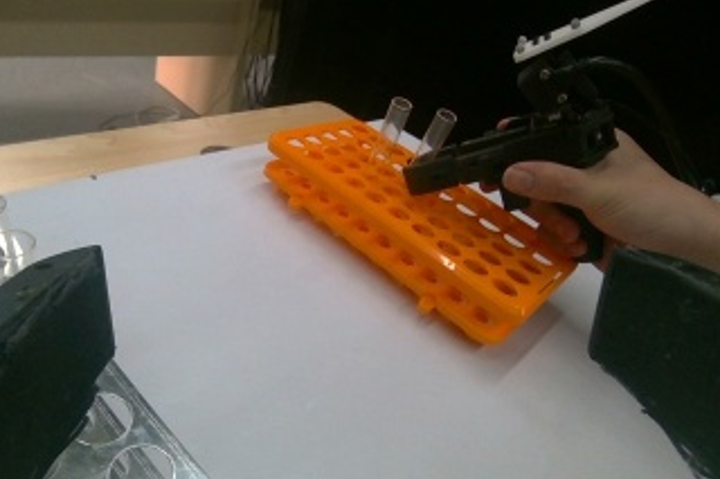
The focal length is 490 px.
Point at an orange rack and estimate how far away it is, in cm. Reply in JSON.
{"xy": [466, 255], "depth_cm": 33.8}
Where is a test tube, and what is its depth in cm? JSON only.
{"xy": [399, 106], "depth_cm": 34.4}
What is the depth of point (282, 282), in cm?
34.4
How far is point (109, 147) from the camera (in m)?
0.465
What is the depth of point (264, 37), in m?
1.729
